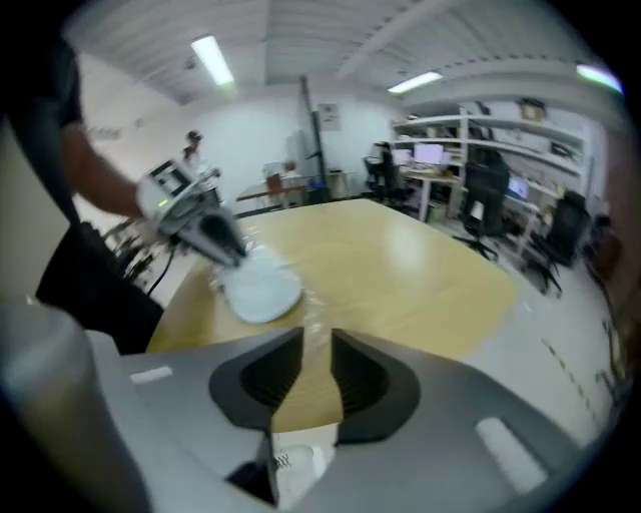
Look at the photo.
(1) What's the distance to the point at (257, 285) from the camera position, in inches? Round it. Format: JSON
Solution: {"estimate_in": 8}
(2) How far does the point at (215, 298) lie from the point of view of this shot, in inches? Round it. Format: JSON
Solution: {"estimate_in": 8}
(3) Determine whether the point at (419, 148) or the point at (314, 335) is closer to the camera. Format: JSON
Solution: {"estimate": "point at (314, 335)"}
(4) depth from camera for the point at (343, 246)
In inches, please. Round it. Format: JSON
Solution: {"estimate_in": 12}
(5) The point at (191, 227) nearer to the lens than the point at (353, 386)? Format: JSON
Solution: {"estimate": false}
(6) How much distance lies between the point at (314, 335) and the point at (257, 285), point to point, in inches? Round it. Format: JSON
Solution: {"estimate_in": 4}
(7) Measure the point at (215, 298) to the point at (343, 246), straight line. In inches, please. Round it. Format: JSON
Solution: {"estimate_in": 10}
